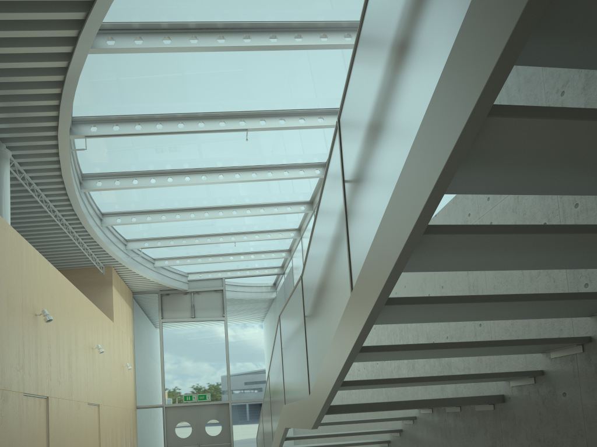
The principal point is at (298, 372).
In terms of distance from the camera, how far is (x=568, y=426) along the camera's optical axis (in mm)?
3262

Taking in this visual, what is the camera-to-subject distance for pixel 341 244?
275cm

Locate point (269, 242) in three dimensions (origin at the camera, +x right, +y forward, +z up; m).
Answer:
(-0.78, 13.43, 3.51)

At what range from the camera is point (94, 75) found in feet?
20.0

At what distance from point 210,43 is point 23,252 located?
11.5 feet

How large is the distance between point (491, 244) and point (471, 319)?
33.9 inches

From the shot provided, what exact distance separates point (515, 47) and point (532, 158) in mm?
564

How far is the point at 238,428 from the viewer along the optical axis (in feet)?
50.2

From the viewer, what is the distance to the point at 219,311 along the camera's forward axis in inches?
615

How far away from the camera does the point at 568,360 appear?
323cm

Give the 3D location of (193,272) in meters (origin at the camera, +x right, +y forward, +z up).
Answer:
(-3.28, 15.46, 3.11)

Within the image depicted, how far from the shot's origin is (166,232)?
38.5 ft

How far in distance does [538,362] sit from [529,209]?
1.10 meters

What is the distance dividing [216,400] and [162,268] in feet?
13.9

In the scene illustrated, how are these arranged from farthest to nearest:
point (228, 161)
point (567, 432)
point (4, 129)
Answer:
1. point (228, 161)
2. point (4, 129)
3. point (567, 432)

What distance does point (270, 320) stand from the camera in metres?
15.8

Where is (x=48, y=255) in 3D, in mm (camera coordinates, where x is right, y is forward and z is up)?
(-5519, 10943, 2574)

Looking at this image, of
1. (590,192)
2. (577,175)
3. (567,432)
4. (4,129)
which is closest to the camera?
(577,175)

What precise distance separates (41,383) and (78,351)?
2096mm

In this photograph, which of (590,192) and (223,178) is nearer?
(590,192)

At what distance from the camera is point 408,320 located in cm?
276

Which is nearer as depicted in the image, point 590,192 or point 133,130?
point 590,192

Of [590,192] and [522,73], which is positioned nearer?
[590,192]
